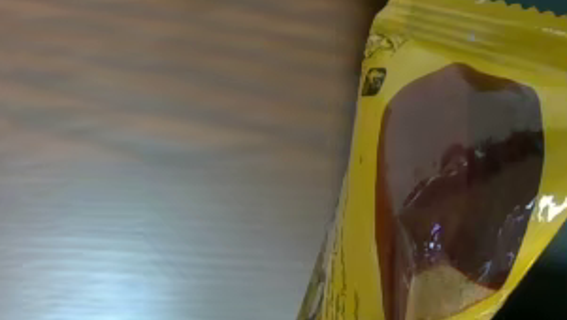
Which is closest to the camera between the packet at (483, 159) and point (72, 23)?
packet at (483, 159)
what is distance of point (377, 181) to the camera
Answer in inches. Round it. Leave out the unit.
4
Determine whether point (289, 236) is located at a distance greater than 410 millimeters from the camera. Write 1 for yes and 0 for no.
0
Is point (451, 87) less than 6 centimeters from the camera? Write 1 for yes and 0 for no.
0
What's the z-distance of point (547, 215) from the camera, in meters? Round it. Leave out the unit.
0.10
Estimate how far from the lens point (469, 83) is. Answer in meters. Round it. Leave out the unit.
0.10
